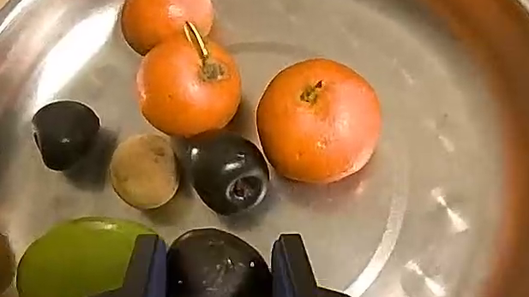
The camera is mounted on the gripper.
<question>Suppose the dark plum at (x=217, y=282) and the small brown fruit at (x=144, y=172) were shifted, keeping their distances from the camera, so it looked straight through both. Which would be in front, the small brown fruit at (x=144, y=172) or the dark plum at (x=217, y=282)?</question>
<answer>the dark plum</answer>
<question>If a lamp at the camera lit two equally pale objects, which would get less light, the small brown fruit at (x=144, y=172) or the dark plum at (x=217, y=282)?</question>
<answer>the small brown fruit</answer>
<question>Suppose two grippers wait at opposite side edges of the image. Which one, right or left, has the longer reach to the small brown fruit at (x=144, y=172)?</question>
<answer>right</answer>
